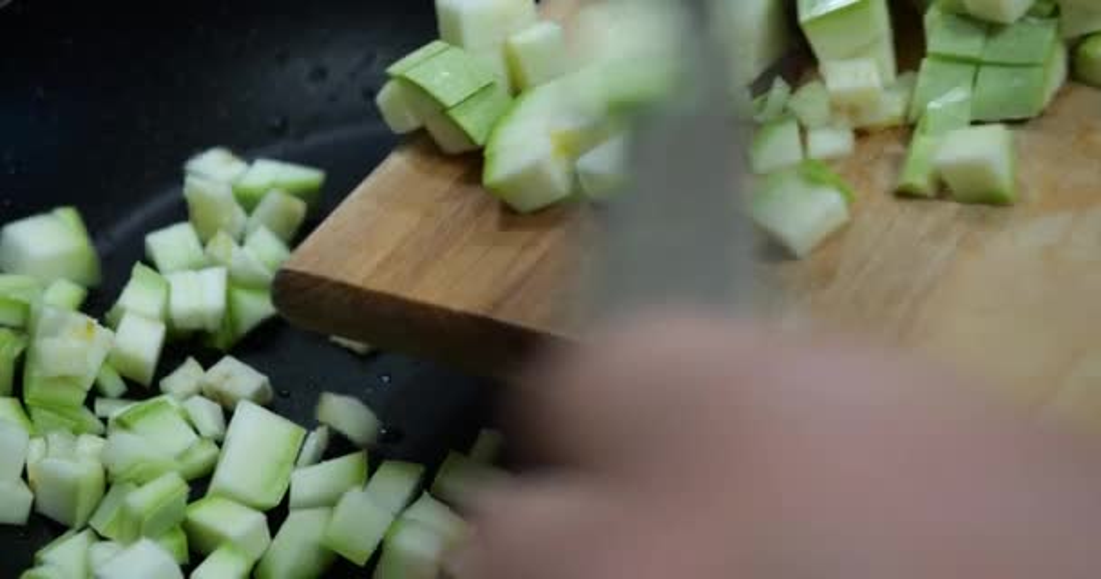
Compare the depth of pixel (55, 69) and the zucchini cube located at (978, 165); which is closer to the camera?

the zucchini cube located at (978, 165)

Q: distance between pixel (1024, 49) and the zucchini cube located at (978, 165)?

1.1 inches

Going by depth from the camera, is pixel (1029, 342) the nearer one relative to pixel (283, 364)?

yep

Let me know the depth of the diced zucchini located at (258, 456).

14.7 inches

